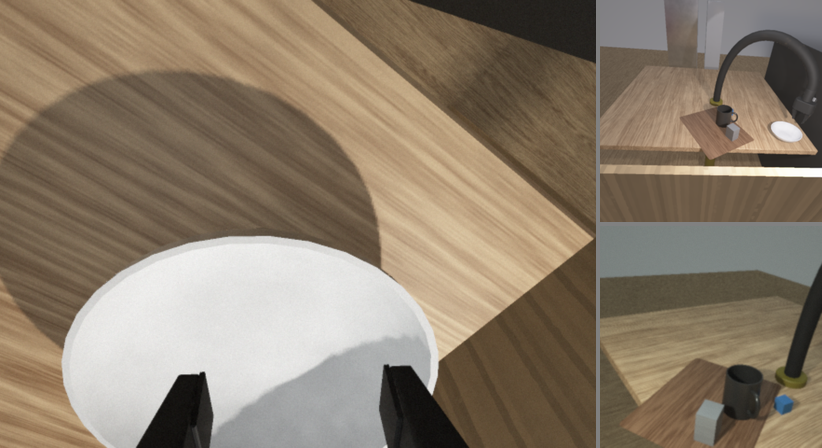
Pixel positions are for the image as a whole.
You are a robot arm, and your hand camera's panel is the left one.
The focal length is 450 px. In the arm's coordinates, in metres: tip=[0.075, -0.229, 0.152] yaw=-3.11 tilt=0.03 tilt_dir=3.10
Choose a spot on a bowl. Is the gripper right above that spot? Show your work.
Bowl: at (250, 339)
Spot straight below the gripper: (283, 240)
Offset right in the image ~ -0.018 m
Offset up in the image ~ -0.066 m
Image right, in the arm's axes = (cos(yaw), sin(yaw)) = (cos(-3.11), sin(-3.11)) = (-1.000, -0.032)
Image up, in the arm's axes = (-sin(yaw), cos(yaw)) = (0.032, -1.000)
Move = offset right * image right + offset up * image up = -0.018 * (-1.000, -0.032) + (-0.066) * (0.032, -1.000) = (0.016, 0.067) m
Goal = tip + move = (0.075, -0.229) + (0.016, 0.067) = (0.091, -0.162) m
Distance to move = sqrt(0.016**2 + 0.067**2) = 0.069 m
Lined up (within 0.02 m)? 0.069 >= 0.02, so no
